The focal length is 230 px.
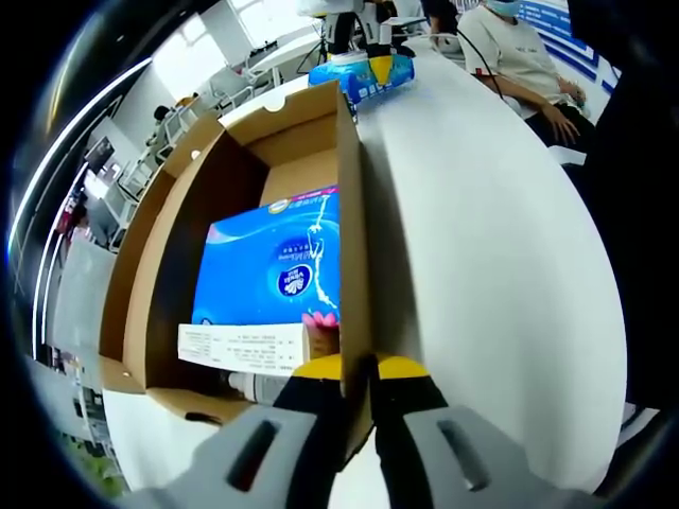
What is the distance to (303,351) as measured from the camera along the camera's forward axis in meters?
0.101

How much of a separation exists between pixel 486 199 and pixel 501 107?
21.9 cm

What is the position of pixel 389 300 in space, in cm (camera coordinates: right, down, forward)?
(2.7, 3.2, 17.0)

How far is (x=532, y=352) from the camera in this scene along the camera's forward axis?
11.9 cm

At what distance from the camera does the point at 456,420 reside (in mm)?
53

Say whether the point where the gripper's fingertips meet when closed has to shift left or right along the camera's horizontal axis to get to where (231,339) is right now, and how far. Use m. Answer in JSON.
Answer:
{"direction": "left", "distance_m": 0.071}

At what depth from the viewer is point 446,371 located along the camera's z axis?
13.6 cm

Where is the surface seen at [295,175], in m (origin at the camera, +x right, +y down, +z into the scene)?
(-0.073, -0.103, 0.258)

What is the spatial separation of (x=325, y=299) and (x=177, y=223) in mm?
152

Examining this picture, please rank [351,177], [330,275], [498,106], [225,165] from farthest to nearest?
[498,106] → [225,165] → [351,177] → [330,275]

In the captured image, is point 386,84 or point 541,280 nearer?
point 541,280

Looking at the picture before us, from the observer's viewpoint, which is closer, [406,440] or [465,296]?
[406,440]

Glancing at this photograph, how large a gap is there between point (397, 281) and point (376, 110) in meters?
0.271

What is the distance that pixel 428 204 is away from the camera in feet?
0.647

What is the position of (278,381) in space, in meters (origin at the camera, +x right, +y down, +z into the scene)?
(-0.052, 0.083, 0.130)

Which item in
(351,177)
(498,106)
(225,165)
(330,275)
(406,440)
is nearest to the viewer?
(406,440)

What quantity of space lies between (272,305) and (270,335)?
0.79 inches

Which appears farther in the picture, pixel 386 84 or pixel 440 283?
pixel 386 84

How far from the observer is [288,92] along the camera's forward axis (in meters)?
0.448

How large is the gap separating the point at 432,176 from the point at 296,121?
0.542 feet

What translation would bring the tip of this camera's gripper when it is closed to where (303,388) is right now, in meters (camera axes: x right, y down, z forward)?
(-0.017, -0.001, -0.050)

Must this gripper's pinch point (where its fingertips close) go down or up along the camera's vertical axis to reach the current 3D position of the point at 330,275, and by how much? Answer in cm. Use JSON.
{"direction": "up", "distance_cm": 4.1}

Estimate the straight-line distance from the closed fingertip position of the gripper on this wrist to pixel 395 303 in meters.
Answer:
0.057

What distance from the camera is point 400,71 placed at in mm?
245

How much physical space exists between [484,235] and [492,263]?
0.026m

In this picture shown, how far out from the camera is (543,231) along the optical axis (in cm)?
15.2

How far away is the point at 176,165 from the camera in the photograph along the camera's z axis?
0.812 ft
